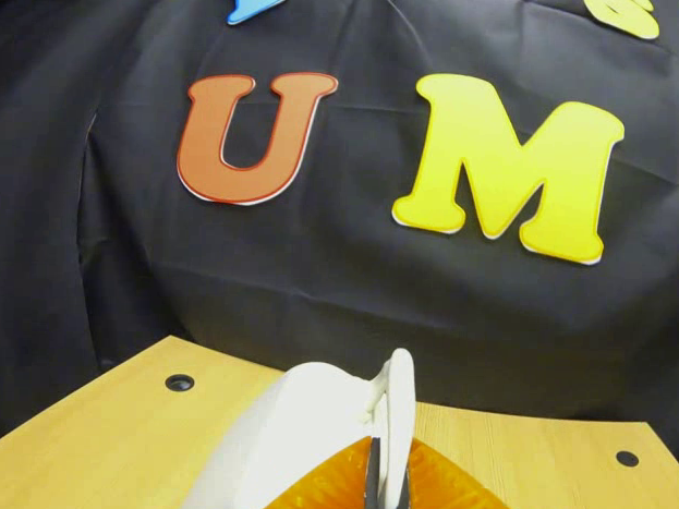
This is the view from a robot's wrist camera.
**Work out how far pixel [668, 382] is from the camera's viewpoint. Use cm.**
39.8 cm

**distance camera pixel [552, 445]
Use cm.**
41.1 cm

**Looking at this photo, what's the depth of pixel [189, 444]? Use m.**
0.370 m

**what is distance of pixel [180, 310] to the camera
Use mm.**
654 mm

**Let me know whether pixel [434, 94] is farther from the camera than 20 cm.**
yes

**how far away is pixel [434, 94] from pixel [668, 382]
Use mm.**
749 mm

